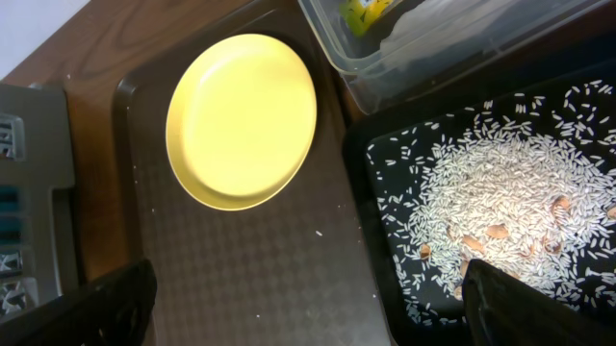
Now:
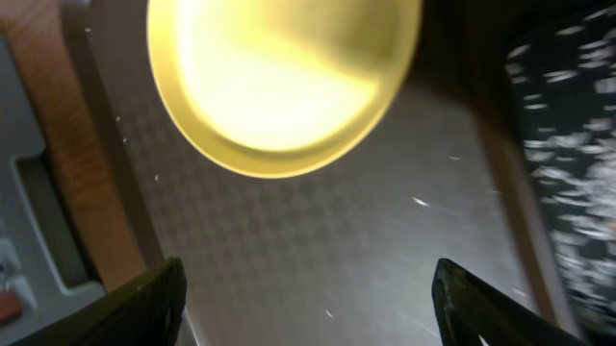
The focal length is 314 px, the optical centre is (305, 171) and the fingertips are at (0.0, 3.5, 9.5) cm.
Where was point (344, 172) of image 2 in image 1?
[275, 213]
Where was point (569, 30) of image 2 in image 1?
[395, 138]
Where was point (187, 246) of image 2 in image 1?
[165, 263]
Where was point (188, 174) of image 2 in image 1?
[176, 209]
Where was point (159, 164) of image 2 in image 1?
[157, 201]
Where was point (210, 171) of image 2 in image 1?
[191, 208]
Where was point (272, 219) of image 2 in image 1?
[228, 242]
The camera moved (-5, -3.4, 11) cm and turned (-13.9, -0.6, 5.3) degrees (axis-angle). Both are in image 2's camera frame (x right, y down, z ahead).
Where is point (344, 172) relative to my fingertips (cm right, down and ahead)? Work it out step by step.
In image 1: (275, 213)
Lens distortion: small
Corrected for the turn = (275, 213) rotated by (13.9, 0.6, -5.3) degrees = (279, 139)
Parallax in x = 279 − 344 = -65 px
Pixels from centre = 279 − 305 = -26 px
Depth = (focal length × move right − pixels from centre × move ahead) ÷ parallax = (314 × (-5) − (-26) × 11) ÷ (-65) = (-1570 − (-286)) ÷ (-65) = -1284 ÷ (-65) = 19.8 cm
Right of the camera = (x − centre x) × depth ÷ focal length = (344 − 305) × 19.8 ÷ 314 = 2.5 cm
Down from the camera = (y − centre y) × depth ÷ focal length = (172 − 171) × 19.8 ÷ 314 = 0.1 cm
From the fingertips = (right, down, depth) − fingertips = (2.5, 0.1, 19.8) − (0.0, 3.5, 9.5) = (2.5, -3.4, 10.3) cm
Between the fingers? no
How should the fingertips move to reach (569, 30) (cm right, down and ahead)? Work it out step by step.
In image 1: (395, 138)
Lens distortion: small
Corrected for the turn = (395, 138) rotated by (13.9, 0.6, -5.3) degrees = (397, 48)
Parallax in x = 397 − 569 = -172 px
Pixels from centre = 397 − 305 = 92 px
Depth = (focal length × move right − pixels from centre × move ahead) ÷ parallax = (314 × (-5) − 92 × 11) ÷ (-172) = (-1570 − 1012) ÷ (-172) = -2582 ÷ (-172) = 15.0 cm
Right of the camera ≈ 12.8 cm
Down from the camera ≈ -6.9 cm
From the fingertips = (right, down, depth) − fingertips = (12.8, -6.9, 15.0) − (0.0, 3.5, 9.5) = (12.8, -10.4, 5.5) cm
Between the fingers? no
